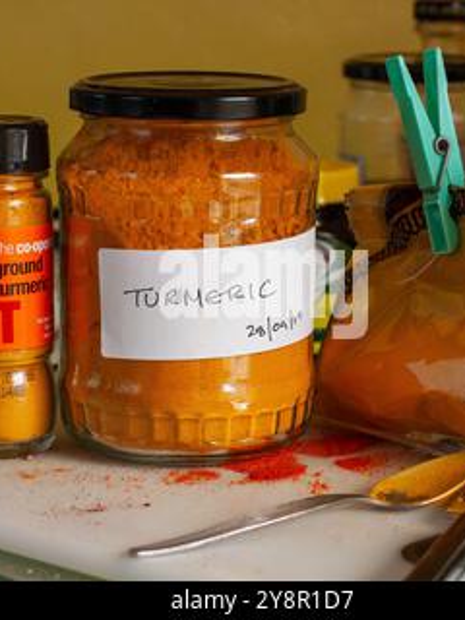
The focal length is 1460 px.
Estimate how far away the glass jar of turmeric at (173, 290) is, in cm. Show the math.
Edges: (188, 71), (188, 460)
Physical size ≈ 19.8 cm
Size in pixels = 460 − 71 = 389 px
Distance = focal length × physical size / size in pixels = 1460 × 19.8 / 389 = 74.3 cm
